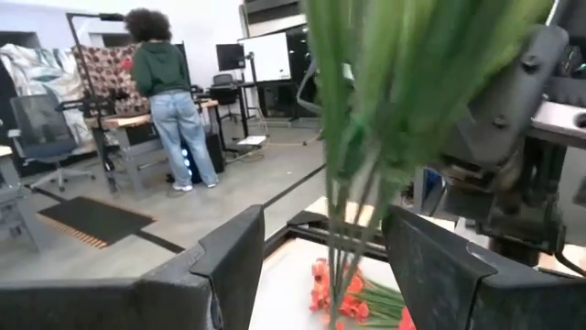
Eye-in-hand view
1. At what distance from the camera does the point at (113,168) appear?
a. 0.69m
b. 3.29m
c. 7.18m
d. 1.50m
b
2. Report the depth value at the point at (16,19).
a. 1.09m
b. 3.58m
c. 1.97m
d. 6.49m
b
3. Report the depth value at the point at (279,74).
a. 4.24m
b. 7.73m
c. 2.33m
a
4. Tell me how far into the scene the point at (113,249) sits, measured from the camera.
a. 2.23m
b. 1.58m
a
